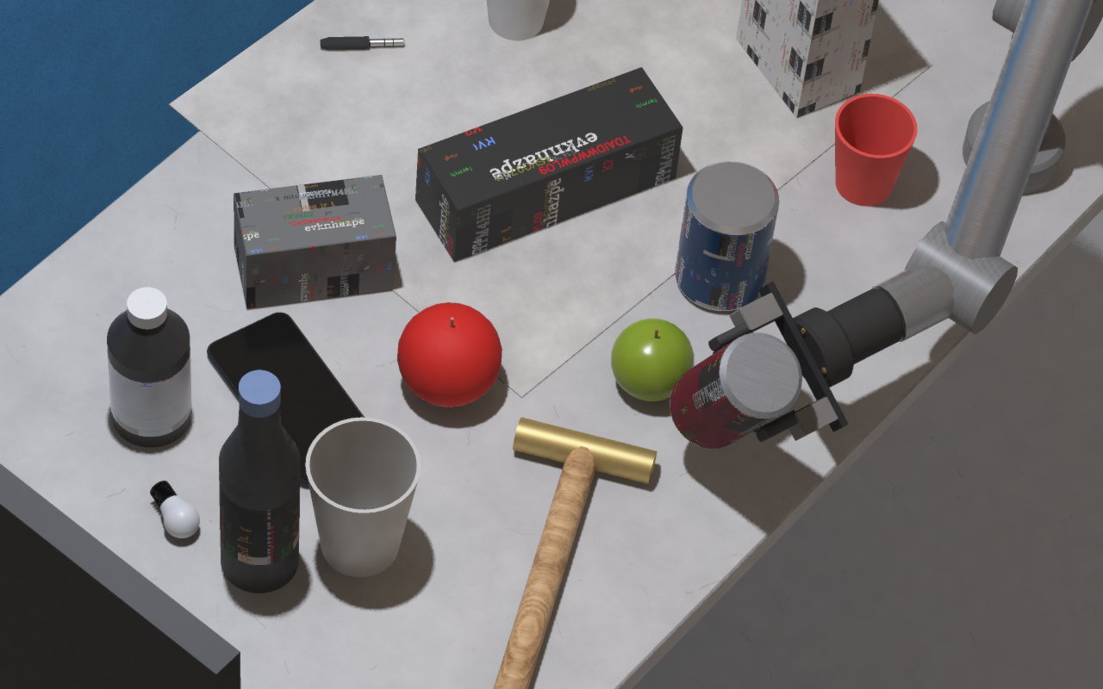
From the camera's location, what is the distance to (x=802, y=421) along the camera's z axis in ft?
9.17

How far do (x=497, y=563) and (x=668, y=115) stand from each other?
423mm

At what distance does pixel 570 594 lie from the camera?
9.227 ft

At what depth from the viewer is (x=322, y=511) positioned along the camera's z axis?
8.982 ft

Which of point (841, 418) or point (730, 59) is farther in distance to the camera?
point (730, 59)

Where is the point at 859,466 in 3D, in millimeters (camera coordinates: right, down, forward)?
(340, 135, 4049)

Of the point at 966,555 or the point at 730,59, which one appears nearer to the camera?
the point at 730,59

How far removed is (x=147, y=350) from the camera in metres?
2.78

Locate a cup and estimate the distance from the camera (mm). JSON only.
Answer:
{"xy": [871, 146], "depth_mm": 3064}

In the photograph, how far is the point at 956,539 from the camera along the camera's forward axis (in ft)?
13.12

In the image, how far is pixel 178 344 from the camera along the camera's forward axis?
9.155ft

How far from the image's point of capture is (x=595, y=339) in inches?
116.35

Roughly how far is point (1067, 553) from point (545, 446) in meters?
1.28

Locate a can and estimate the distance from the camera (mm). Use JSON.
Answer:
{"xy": [726, 235], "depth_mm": 2893}

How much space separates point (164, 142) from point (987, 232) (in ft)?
3.72

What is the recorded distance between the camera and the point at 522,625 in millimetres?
2764

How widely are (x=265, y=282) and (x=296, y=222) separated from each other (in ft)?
0.18

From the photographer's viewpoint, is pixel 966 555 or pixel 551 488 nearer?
pixel 551 488

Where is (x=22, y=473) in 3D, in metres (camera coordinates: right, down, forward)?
(-0.410, 0.100, 2.845)
